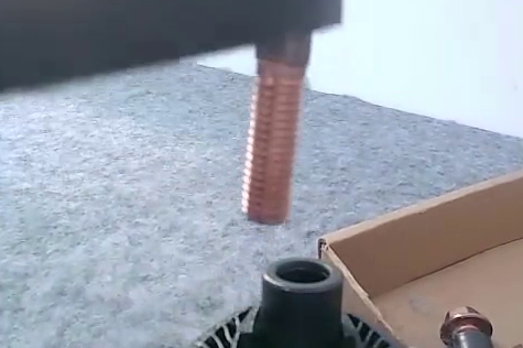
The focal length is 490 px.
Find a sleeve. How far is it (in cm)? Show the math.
Pixel: (298, 341)
Opposite edges: (262, 341), (340, 341)
Span in pixels = 340 − 262 = 78 px
True span ≈ 1.9 cm
Depth = focal length × true span ÷ span in pixels = 490 × 1.9 ÷ 78 = 11.9 cm
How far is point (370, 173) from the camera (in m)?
0.35
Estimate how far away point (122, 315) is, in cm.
22.5
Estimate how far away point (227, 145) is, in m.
0.39
